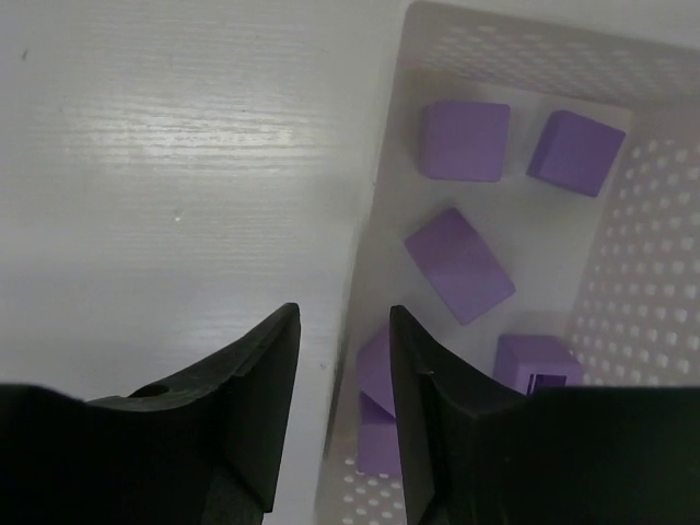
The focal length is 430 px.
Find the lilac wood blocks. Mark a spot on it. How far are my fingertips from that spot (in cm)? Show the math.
Where the fingertips would meet: at (342, 314), depth ~ 14.9 cm
Lilac wood blocks: at (461, 266), depth ~ 19.2 cm
Forward = object depth - fingertip depth = 19.2 - 14.9 = 4.3 cm
Right of the fingertips ~ 5.1 cm
Down from the fingertips ~ -1.6 cm
Distance = sqrt(forward**2 + right**2 + down**2) = sqrt(4.3**2 + 5.1**2 + (-1.6)**2) = 6.9 cm
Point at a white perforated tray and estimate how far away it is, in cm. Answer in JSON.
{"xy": [656, 272], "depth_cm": 17.3}
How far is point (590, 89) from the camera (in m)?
0.17
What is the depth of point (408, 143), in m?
0.20
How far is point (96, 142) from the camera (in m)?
0.20
